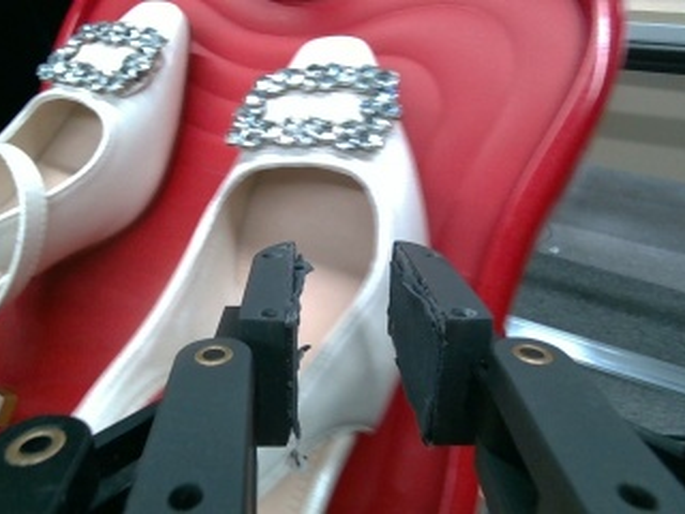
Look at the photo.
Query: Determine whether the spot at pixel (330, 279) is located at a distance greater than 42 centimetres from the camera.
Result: no
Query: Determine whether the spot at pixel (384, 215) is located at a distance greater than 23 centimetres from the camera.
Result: no
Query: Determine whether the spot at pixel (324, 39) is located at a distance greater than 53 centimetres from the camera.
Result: no
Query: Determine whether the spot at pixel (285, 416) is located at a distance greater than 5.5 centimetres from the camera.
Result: yes
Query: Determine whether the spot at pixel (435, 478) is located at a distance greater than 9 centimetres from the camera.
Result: yes
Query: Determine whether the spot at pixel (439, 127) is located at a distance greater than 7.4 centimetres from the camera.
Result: yes
